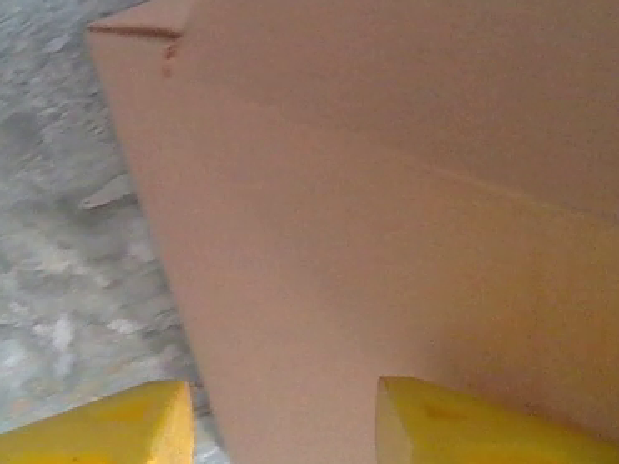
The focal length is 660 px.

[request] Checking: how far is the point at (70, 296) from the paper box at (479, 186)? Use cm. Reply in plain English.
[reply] I'd say 12.5 cm.
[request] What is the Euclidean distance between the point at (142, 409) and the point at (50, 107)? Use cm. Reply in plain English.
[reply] Close to 9.0 cm.
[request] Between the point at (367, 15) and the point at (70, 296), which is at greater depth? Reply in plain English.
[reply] The point at (70, 296) is further.
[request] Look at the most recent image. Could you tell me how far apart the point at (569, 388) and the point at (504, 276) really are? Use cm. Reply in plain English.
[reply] Estimated: 1.3 cm.
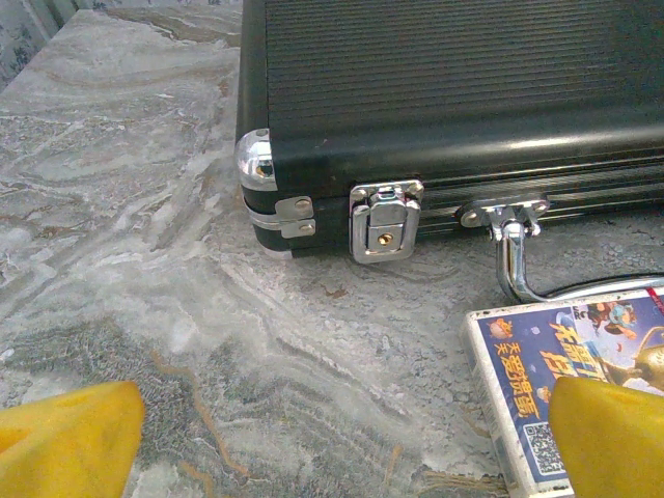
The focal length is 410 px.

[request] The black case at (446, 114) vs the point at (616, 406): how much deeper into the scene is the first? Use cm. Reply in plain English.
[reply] Around 6.9 cm, I think.
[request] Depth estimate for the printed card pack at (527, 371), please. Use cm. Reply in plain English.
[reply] Maybe 13.4 cm.
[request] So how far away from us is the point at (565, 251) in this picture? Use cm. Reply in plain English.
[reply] 18.2 cm, roughly.
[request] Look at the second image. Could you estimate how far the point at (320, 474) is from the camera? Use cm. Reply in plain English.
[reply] Looks like 13.5 cm.
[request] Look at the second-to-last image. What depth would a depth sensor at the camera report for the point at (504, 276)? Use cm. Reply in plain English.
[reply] About 6.9 cm from the camera.
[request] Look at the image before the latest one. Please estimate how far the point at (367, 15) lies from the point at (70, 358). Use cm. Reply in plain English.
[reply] Best guess: 13.0 cm.
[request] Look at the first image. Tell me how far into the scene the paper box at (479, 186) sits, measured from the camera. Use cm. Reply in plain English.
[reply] It's about 6.7 cm away.
